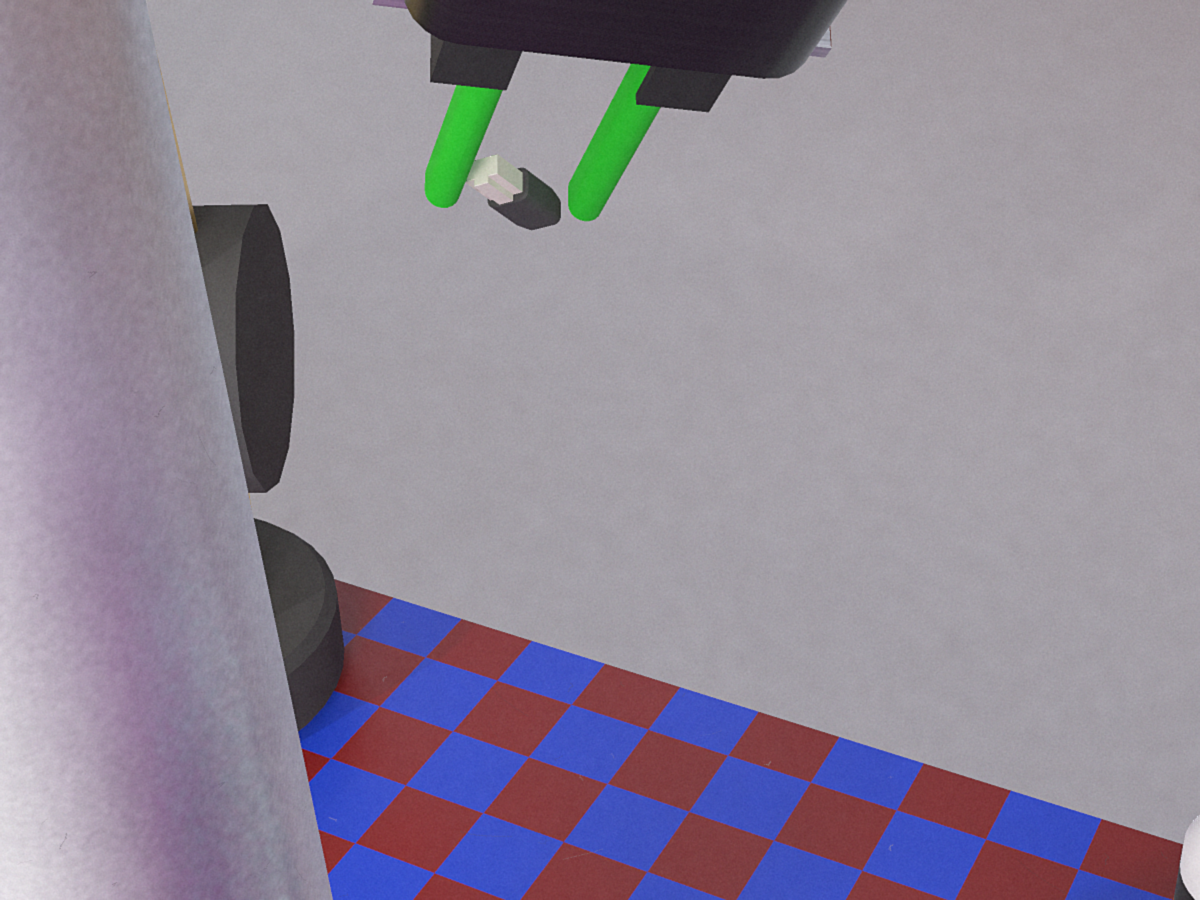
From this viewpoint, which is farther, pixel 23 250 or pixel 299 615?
pixel 299 615

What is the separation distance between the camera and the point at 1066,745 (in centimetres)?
174.8

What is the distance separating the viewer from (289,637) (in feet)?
2.347

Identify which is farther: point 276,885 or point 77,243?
point 276,885

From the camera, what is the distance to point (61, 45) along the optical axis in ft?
0.432

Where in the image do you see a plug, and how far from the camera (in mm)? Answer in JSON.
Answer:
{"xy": [515, 193], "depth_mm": 610}

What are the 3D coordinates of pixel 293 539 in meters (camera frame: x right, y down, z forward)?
(-0.119, 0.035, 0.766)

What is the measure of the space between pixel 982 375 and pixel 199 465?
2.170 meters

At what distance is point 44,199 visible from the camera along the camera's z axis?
13.5 centimetres

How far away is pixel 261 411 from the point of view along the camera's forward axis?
66.2cm

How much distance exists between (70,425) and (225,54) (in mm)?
3154

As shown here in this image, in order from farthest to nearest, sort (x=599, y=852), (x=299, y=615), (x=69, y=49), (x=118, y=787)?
(x=299, y=615), (x=599, y=852), (x=118, y=787), (x=69, y=49)

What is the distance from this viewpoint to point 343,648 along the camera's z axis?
754 mm

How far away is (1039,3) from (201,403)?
326.6 cm

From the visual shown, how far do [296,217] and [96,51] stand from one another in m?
2.588

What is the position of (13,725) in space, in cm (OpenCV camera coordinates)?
(-4.7, 2.2, 15.7)

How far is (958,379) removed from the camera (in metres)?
2.272

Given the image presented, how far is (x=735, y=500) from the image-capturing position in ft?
6.833
